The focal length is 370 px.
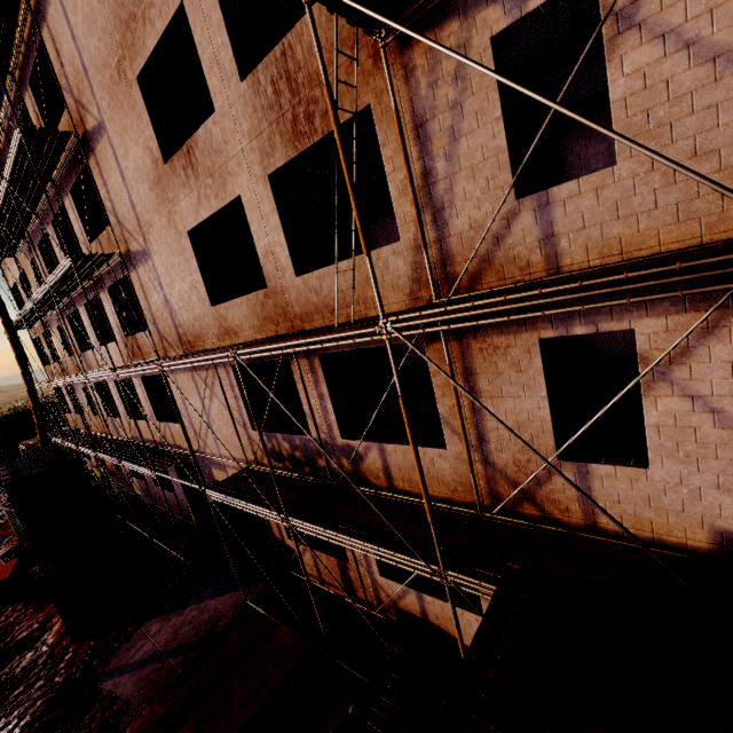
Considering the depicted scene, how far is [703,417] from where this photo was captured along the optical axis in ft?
14.9

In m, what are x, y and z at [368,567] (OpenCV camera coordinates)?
(0.05, 5.49, 10.01)

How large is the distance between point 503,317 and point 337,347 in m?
4.71

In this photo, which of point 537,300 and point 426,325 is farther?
point 426,325

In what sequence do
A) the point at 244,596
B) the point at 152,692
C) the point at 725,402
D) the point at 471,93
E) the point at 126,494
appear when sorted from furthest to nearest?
the point at 126,494, the point at 244,596, the point at 152,692, the point at 471,93, the point at 725,402

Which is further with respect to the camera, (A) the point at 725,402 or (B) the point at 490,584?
(B) the point at 490,584

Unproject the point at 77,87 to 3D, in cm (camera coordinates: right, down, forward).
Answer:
(-937, -904, 1188)

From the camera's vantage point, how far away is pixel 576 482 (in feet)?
18.9

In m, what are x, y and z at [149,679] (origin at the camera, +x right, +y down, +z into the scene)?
(-6.02, 8.69, 10.16)

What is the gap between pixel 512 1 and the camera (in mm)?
4461

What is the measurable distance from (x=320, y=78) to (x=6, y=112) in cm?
1882

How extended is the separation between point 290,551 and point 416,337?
9792 mm

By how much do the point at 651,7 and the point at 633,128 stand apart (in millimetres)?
1089

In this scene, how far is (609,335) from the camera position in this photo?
1177cm

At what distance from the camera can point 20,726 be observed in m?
9.66

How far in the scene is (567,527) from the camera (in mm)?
6094

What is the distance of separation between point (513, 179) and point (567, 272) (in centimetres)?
142

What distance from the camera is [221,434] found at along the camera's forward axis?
13117 millimetres

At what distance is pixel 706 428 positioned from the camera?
15.0ft

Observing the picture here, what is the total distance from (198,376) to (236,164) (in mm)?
7273

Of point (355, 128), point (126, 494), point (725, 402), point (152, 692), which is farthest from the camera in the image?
point (126, 494)

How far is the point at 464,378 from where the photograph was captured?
643 centimetres

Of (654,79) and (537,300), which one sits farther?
(654,79)
